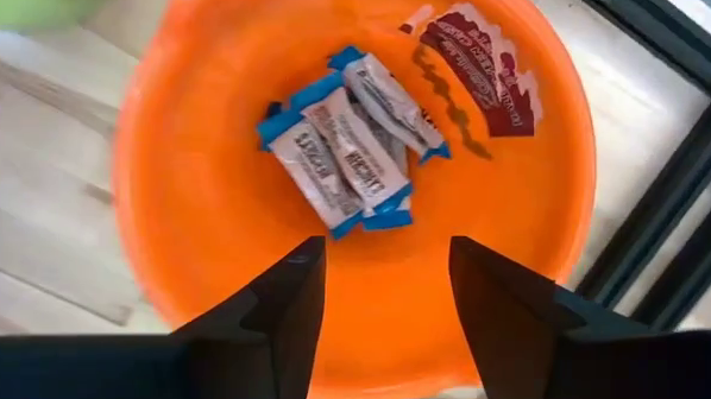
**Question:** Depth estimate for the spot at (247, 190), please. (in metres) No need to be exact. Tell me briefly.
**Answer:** The camera sees the spot at (247, 190) at a depth of 0.22 m.

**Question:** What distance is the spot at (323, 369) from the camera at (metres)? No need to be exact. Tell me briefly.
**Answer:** The spot at (323, 369) sits 0.16 m from the camera.

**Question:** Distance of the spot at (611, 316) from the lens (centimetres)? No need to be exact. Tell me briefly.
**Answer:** Along the camera's viewing axis, the spot at (611, 316) is 7 cm out.

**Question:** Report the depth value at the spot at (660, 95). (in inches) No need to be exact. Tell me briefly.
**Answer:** From where the picture was taken, the spot at (660, 95) is about 11 in away.

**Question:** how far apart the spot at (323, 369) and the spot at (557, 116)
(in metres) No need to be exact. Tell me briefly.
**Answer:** The real-world distance between the spot at (323, 369) and the spot at (557, 116) is approximately 0.13 m.

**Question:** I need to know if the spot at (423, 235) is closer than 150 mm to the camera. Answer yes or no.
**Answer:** No.

